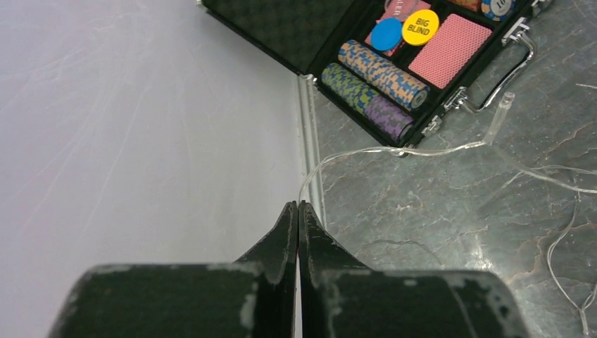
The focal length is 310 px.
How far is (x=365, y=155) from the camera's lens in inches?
18.83

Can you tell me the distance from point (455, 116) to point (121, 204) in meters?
0.420

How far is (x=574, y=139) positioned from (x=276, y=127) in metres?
0.422

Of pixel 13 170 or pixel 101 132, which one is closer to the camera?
pixel 13 170

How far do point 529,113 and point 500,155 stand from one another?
5.9 cm

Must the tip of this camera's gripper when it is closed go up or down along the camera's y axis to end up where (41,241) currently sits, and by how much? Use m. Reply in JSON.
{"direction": "down", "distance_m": 0.043}

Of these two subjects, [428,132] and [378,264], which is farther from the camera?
[378,264]

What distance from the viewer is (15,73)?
275 millimetres

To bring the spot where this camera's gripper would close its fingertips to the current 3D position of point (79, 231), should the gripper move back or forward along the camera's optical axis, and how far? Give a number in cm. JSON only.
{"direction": "forward", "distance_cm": 13.7}

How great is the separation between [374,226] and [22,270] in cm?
39.4

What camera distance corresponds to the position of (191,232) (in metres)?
0.382

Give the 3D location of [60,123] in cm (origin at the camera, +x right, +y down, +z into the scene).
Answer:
(-23.7, -4.6, 29.4)

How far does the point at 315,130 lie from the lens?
21.58 inches

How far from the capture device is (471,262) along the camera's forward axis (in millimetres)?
372

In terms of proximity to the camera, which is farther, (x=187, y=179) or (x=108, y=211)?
(x=187, y=179)

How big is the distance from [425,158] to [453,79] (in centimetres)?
10.8

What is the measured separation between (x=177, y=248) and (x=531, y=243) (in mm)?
407

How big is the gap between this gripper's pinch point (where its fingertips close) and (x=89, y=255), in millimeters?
254

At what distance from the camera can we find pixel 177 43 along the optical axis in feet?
1.405

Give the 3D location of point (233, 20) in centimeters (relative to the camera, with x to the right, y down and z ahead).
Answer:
(-10.3, -21.9, 44.3)

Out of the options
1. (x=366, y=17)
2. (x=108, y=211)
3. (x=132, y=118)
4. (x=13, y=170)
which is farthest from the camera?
(x=366, y=17)

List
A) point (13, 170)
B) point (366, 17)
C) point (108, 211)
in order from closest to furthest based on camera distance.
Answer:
point (13, 170)
point (108, 211)
point (366, 17)

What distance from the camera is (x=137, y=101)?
362mm

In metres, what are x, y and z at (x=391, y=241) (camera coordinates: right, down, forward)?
(0.125, 0.101, 0.434)

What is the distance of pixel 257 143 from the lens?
0.515m

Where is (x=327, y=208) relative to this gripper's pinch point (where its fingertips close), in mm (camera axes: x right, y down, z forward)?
(41, 45, 357)

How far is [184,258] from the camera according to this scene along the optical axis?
1.200 ft
